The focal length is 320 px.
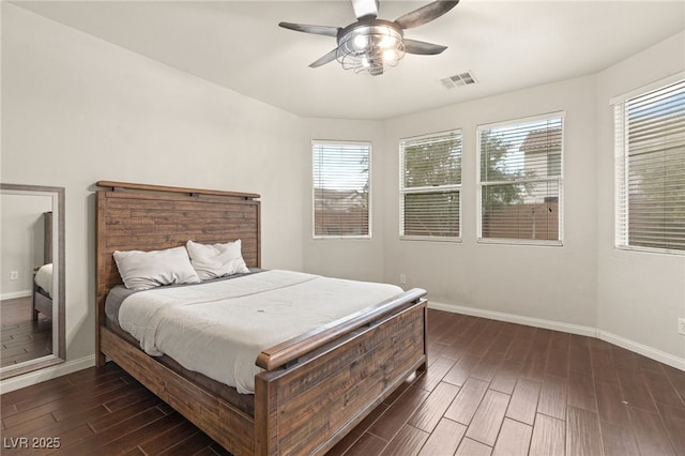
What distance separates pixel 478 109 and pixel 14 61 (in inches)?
173

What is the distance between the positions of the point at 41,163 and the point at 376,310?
2.71 metres

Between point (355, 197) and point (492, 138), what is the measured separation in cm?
196

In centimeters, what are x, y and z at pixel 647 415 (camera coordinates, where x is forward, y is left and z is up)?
(200, -189, -117)

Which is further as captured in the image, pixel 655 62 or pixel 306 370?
pixel 655 62

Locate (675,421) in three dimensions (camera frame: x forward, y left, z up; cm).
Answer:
(195, -202, -117)

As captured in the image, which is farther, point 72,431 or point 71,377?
point 71,377

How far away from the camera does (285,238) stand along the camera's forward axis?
439 centimetres

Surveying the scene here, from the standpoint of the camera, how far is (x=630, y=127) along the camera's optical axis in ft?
10.0

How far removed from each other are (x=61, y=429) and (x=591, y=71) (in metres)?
5.16

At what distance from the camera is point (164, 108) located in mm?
3115

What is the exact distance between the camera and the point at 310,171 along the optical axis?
465 cm

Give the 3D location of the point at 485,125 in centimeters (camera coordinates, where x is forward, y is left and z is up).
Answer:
(397, -176, 126)

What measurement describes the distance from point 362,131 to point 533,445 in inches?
161

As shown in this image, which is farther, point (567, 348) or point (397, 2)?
point (567, 348)

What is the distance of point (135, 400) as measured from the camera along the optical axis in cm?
216

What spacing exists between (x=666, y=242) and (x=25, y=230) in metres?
5.16

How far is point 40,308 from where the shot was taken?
2.46 metres

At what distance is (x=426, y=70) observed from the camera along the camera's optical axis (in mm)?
3217

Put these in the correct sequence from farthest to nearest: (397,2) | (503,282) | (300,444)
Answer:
(503,282)
(397,2)
(300,444)

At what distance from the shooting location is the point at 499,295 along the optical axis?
3.91m

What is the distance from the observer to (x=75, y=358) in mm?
2594

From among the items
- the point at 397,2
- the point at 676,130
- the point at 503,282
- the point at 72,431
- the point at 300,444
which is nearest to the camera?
the point at 300,444
